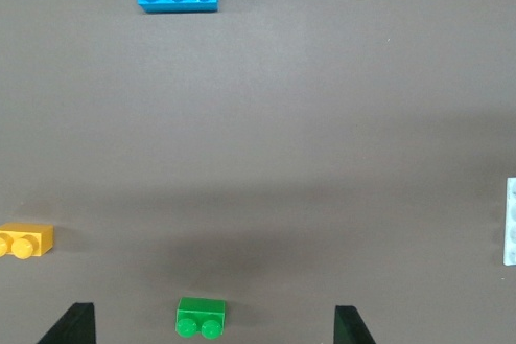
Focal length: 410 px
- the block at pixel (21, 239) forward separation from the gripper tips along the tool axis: 32.5 centimetres.
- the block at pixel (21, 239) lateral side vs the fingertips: Left.
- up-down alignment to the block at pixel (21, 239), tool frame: 6.4 centimetres down.
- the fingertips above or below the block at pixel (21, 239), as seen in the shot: Below.
